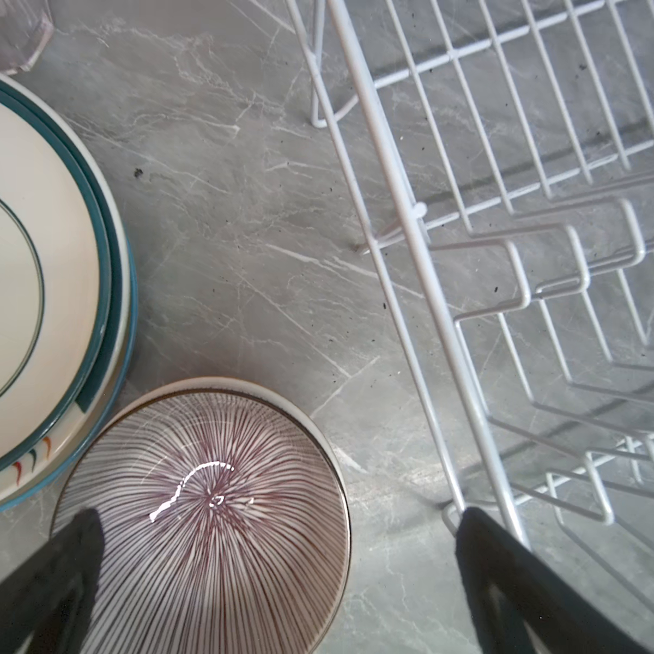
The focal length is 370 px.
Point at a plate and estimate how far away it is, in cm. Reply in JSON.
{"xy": [210, 482], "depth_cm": 16.6}
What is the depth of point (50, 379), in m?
0.165
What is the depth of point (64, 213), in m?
0.168
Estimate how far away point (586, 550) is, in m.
0.221
